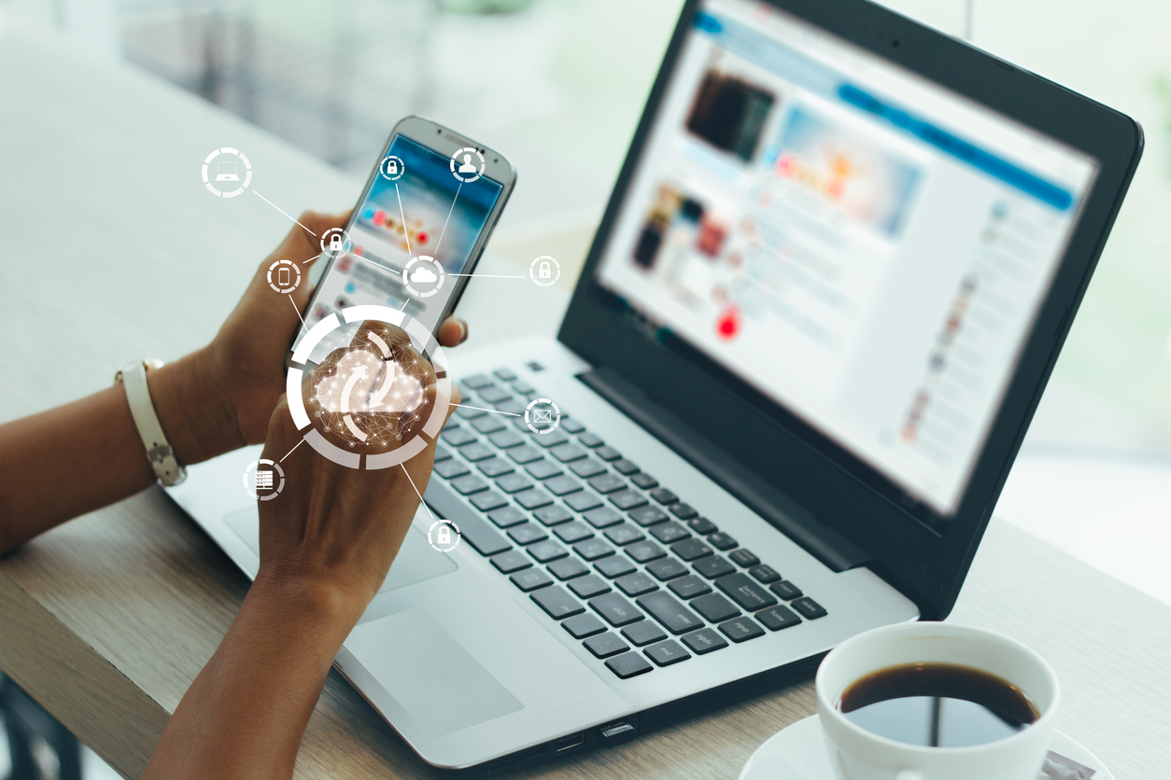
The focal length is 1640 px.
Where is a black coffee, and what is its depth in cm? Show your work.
Location: (938, 705)
Opposite edges: (839, 701), (1036, 710)
Span in the image = √((1036 - 839)² + (710 - 701)²) = 197 px
Real span ≈ 7.7 cm
Distance from the camera = focal length · real span / span in the image = 1640 · 7.7 / 197 = 64.1 cm
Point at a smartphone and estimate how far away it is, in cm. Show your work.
Location: (413, 230)
Opposite edges: (312, 361), (480, 144)
Span in the image = √((480 - 312)² + (361 - 144)²) = 274 px
Real span ≈ 13.9 cm
Distance from the camera = focal length · real span / span in the image = 1640 · 13.9 / 274 = 83.2 cm
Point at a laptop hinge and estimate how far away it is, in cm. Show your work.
Location: (727, 472)
Opposite edges: (585, 372), (856, 566)
Span in the image = √((856 - 585)² + (566 - 372)²) = 333 px
Real span ≈ 17.2 cm
Distance from the camera = focal length · real span / span in the image = 1640 · 17.2 / 333 = 84.7 cm
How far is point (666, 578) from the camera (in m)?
0.77
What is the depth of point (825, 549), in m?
0.79
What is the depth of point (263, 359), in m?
0.84
